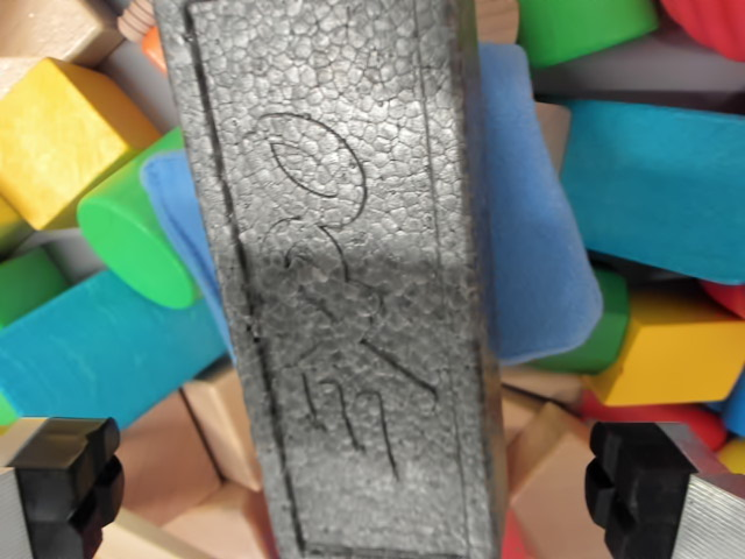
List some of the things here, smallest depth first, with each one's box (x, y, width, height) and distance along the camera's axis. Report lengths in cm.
1. gray foam block: [156, 0, 348, 559]; 10.3 cm
2. blue cloth: [481, 44, 122, 321]; 13.1 cm
3. blue cloth: [141, 150, 93, 206]; 14.6 cm
4. blue wooden block: [562, 101, 183, 183]; 16.8 cm
5. yellow wooden block: [0, 58, 158, 171]; 17.3 cm
6. natural wooden block: [0, 0, 122, 98]; 17.6 cm
7. orange wooden block: [141, 27, 27, 46]; 17.8 cm
8. blue wooden block: [0, 271, 226, 158]; 18.1 cm
9. yellow wooden block: [0, 198, 31, 58]; 18.5 cm
10. yellow wooden block: [587, 283, 158, 122]; 18.6 cm
11. natural wooden block: [508, 403, 103, 156]; 19.1 cm
12. natural wooden block: [183, 362, 79, 128]; 20.5 cm
13. natural wooden block: [502, 387, 43, 58]; 21.4 cm
14. natural wooden block: [501, 366, 83, 39]; 21.6 cm
15. natural wooden block: [164, 482, 111, 77]; 21.8 cm
16. natural wooden block: [116, 391, 105, 134]; 21.8 cm
17. red wooden block: [577, 390, 149, 61]; 22.2 cm

